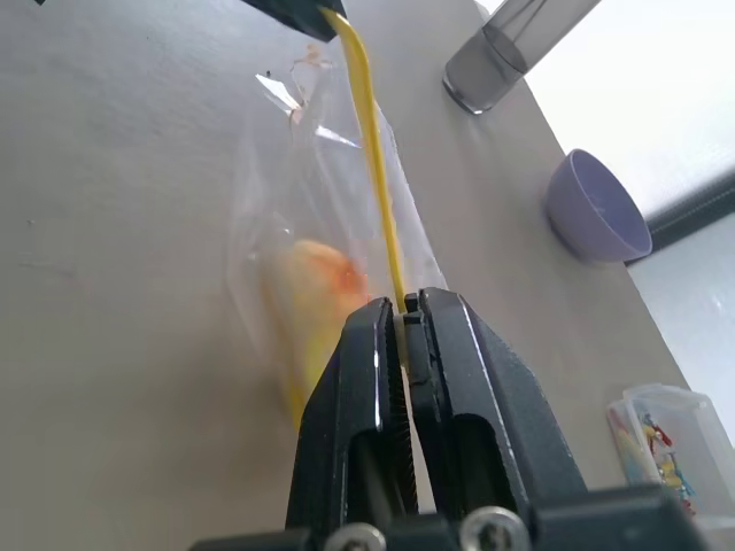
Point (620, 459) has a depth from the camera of 36.7 cm.
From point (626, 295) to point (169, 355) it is 57.6 cm.
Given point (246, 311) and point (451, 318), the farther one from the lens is point (246, 311).
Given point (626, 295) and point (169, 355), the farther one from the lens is point (626, 295).
